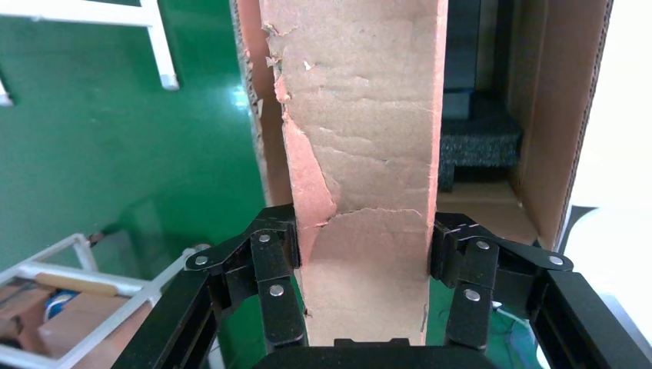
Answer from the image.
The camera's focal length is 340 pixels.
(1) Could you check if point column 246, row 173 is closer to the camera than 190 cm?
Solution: yes
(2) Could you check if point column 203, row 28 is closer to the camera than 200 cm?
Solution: yes
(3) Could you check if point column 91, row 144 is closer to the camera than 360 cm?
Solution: yes
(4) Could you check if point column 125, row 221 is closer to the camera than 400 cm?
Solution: yes
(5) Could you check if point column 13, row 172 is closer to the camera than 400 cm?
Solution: yes
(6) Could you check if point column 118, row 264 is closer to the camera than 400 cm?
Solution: yes
